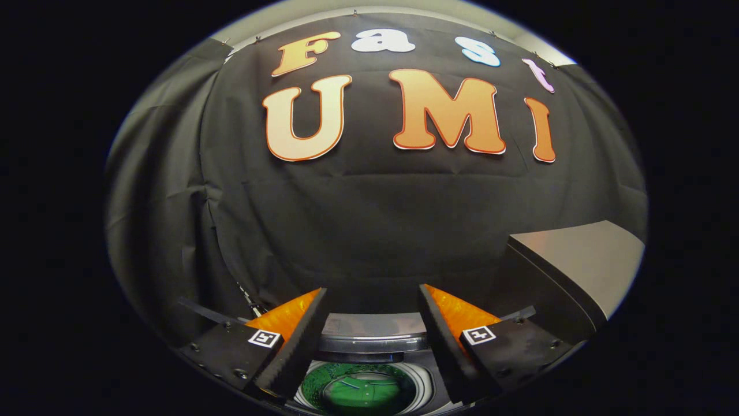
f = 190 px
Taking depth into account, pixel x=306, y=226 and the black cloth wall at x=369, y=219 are 219 mm apart.
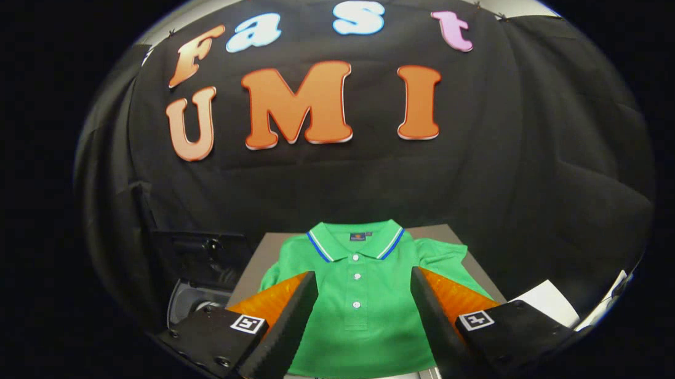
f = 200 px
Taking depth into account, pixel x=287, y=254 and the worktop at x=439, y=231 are 288 mm apart.
